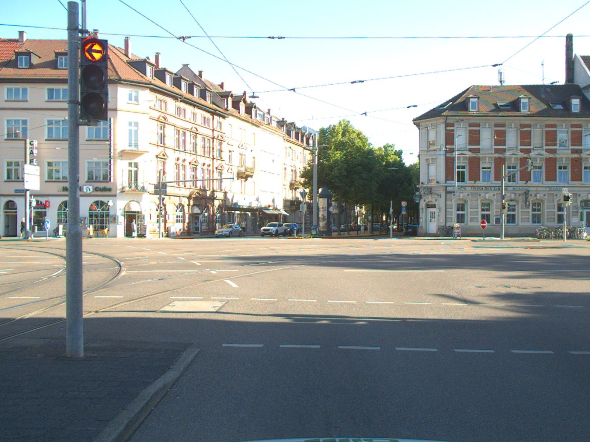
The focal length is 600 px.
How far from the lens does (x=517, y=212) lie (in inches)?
2261

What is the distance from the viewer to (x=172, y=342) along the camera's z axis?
7.11 metres

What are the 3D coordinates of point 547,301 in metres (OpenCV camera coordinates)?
(4.75, 1.46, 11.04)

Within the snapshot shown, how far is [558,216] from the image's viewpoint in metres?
61.3

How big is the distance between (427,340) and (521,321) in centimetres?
230

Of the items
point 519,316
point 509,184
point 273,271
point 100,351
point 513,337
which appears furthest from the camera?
point 509,184

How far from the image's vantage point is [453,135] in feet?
188

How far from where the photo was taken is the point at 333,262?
19.4 m

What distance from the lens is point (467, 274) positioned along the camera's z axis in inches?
621

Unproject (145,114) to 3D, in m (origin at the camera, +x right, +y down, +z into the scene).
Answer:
(-14.71, -10.01, 59.23)

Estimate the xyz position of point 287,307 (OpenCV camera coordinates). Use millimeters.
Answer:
(-121, 1362, 9833)

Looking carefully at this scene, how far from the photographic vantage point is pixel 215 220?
73.9 m

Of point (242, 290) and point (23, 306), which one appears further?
point (242, 290)

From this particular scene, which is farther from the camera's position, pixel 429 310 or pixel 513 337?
pixel 429 310

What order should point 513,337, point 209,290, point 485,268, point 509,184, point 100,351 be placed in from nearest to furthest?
1. point 100,351
2. point 513,337
3. point 209,290
4. point 485,268
5. point 509,184

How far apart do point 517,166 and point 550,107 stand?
676cm

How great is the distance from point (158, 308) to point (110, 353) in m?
2.95

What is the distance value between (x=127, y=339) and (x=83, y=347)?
0.98 m

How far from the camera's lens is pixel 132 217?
65441 millimetres

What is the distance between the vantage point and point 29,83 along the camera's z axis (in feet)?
190

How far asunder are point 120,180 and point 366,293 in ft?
163

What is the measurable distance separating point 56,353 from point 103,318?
230 centimetres

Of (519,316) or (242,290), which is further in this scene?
(242,290)
